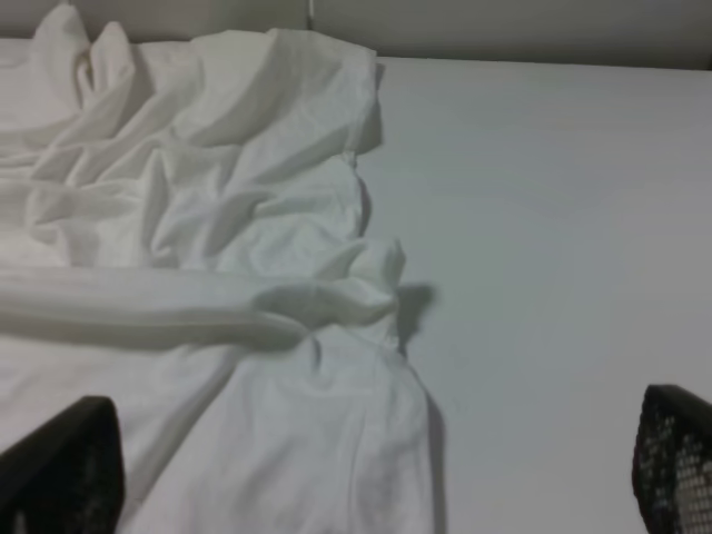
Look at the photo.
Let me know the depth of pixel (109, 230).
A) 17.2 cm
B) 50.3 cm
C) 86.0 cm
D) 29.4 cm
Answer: B)
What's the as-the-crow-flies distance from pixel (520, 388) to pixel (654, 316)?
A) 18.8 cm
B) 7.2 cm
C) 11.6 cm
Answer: C)
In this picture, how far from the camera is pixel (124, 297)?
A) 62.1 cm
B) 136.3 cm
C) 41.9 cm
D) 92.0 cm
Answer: C)
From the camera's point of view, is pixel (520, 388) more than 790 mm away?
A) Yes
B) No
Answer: B)
